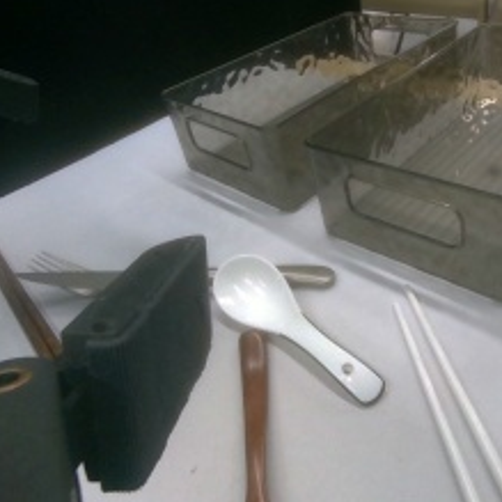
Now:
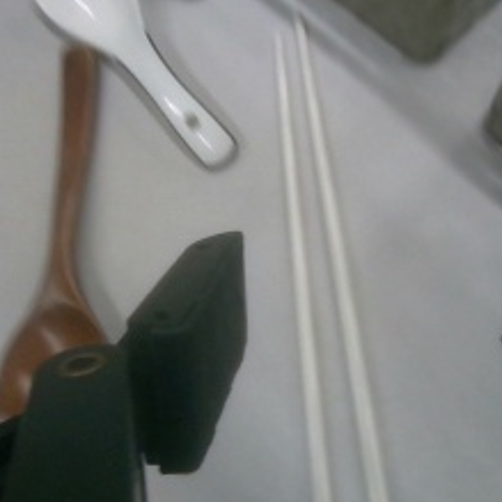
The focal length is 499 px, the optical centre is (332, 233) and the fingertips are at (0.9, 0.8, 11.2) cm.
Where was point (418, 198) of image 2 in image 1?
out of view
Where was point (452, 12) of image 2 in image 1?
out of view
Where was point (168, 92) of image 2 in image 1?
[326, 351]
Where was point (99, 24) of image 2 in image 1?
[267, 314]
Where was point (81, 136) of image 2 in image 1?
[259, 392]
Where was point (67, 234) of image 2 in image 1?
[259, 469]
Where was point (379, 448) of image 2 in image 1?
out of view
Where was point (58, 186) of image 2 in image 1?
[245, 433]
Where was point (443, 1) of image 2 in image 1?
out of view
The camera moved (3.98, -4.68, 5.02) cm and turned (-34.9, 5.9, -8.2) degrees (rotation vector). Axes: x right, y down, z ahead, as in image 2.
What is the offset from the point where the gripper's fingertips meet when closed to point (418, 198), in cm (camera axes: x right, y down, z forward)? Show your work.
In image 1: out of view, so can't triangulate
Depth ~ 20.8 cm
Right of the camera = (x - centre x) * depth / focal length = (418 - 332) * 20.8 / 499 = 3.6 cm
Down from the camera = (y - centre y) * depth / focal length = (198 - 233) * 20.8 / 499 = -1.5 cm
From the fingertips = (right, down, depth) - fingertips = (3.6, -1.5, 20.8) - (0.9, 0.8, 11.2) = (2.7, -2.3, 9.6) cm
Between the fingers? no
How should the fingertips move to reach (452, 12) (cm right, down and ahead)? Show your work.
In image 1: out of view, so can't triangulate
Depth ~ 19.8 cm
Right of the camera = (x - centre x) * depth / focal length = (452 - 332) * 19.8 / 499 = 4.8 cm
Down from the camera = (y - centre y) * depth / focal length = (12 - 233) * 19.8 / 499 = -8.8 cm
From the fingertips = (right, down, depth) - fingertips = (4.8, -8.8, 19.8) - (0.9, 0.8, 11.2) = (3.9, -9.6, 8.6) cm
Between the fingers? no
